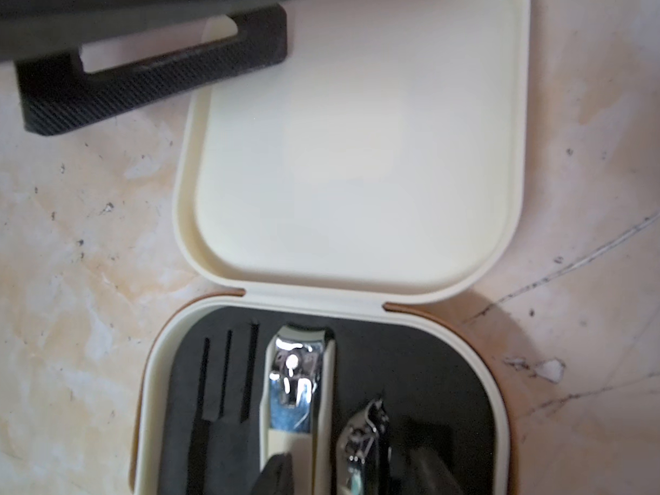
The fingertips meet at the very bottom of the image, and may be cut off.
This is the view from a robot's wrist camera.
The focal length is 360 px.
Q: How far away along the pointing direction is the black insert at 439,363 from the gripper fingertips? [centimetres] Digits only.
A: 1.6
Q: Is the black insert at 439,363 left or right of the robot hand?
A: right
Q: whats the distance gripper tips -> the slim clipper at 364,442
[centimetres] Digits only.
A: 1.1
